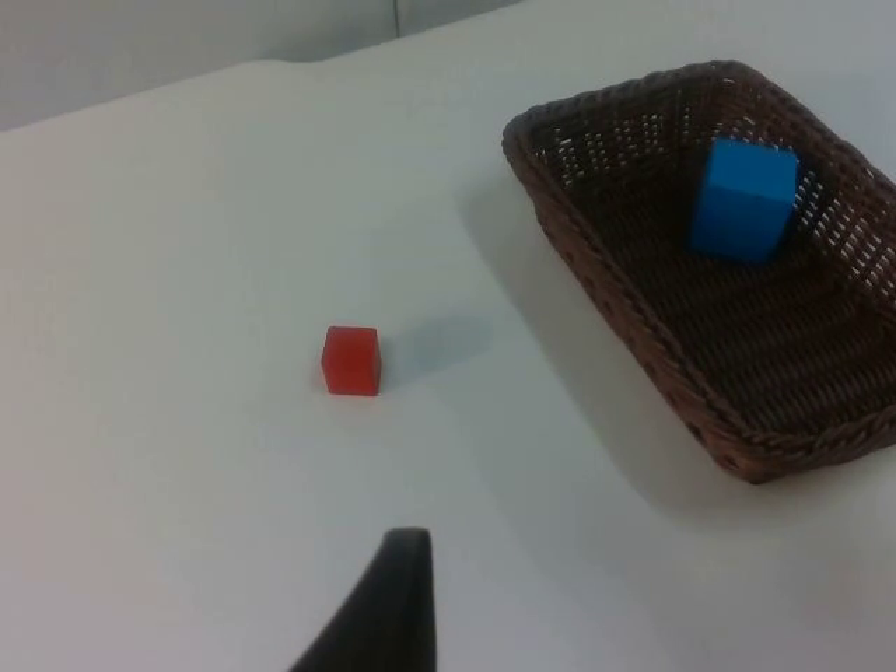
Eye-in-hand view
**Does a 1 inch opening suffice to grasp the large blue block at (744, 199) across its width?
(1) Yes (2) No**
(2) No

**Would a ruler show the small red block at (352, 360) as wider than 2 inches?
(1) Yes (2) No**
(2) No

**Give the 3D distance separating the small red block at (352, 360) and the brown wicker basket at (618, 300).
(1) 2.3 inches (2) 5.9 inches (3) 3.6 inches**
(2) 5.9 inches

